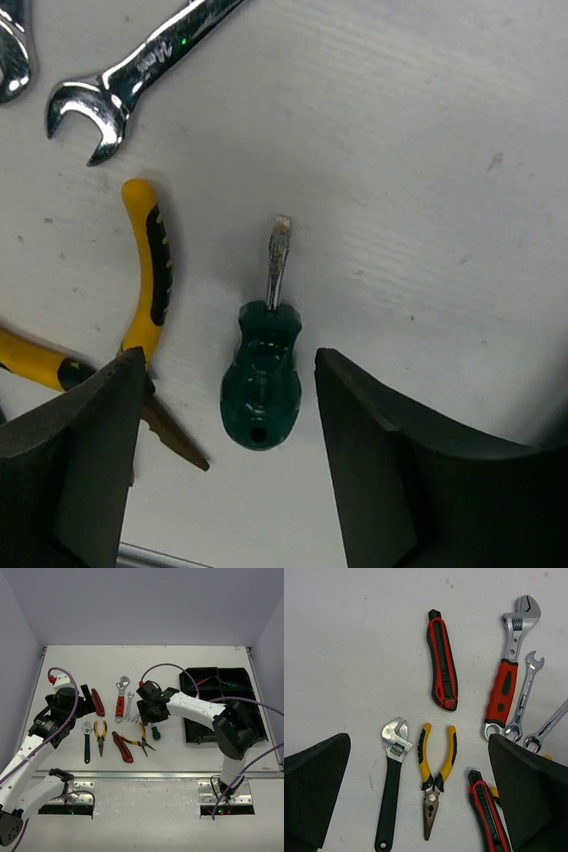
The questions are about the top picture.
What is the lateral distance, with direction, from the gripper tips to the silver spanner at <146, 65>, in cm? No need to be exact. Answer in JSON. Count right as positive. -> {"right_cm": -3}
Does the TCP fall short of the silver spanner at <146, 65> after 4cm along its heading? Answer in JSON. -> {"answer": true}
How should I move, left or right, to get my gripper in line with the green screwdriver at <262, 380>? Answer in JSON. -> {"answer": "right"}
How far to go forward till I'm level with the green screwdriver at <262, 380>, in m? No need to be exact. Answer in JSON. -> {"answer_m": 0.01}
